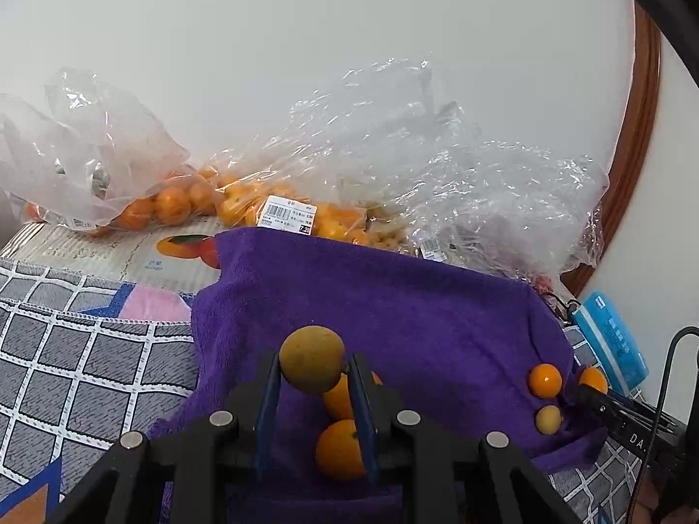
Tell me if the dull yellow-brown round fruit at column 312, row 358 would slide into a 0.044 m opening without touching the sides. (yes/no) yes
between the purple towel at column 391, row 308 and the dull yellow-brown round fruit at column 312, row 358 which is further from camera the purple towel
